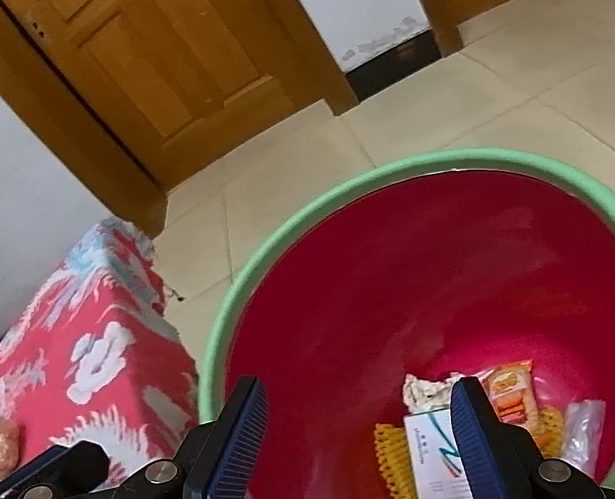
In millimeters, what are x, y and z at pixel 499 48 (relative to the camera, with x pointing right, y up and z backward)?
(634, 703, -1301)

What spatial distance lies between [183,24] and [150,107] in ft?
1.19

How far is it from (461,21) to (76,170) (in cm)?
160.1

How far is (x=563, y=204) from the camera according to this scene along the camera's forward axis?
19.6cm

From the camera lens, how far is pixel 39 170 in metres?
1.40

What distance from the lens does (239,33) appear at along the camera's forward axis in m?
1.48

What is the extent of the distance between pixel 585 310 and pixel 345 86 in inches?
52.75

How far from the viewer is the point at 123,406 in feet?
0.75

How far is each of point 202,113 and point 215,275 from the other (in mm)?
740

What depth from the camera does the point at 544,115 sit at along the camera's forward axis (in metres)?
1.00

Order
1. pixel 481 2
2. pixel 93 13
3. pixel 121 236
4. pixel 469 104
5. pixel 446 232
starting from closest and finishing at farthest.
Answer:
pixel 446 232
pixel 121 236
pixel 469 104
pixel 93 13
pixel 481 2

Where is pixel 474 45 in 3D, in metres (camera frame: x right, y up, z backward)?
(0.580, 0.747, -1.391)

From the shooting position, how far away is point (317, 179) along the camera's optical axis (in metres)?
1.32

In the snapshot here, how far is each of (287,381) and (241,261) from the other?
989mm

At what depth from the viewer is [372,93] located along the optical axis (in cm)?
148.7

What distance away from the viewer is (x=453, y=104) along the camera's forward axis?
48.27 inches

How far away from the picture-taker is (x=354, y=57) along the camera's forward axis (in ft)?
4.59

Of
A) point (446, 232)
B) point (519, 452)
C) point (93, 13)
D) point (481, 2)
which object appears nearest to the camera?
point (519, 452)

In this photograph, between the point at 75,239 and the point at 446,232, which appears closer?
the point at 446,232

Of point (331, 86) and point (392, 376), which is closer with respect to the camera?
point (392, 376)

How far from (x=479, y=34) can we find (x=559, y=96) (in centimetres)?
56.8

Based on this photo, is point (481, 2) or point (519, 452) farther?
point (481, 2)

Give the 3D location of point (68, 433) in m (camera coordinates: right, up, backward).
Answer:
(-0.166, -0.119, -0.248)
